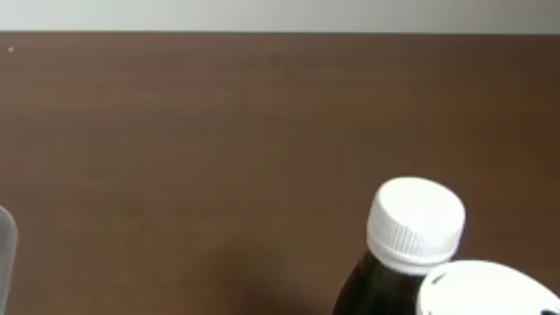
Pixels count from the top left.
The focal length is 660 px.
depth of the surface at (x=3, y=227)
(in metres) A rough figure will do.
approx. 0.21m
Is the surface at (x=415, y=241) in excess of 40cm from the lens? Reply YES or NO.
NO
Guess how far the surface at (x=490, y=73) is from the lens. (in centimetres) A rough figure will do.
approx. 60cm
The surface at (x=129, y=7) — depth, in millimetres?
approx. 599mm
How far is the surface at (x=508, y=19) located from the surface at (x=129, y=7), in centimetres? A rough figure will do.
approx. 37cm
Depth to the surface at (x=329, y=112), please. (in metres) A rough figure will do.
approx. 0.51m
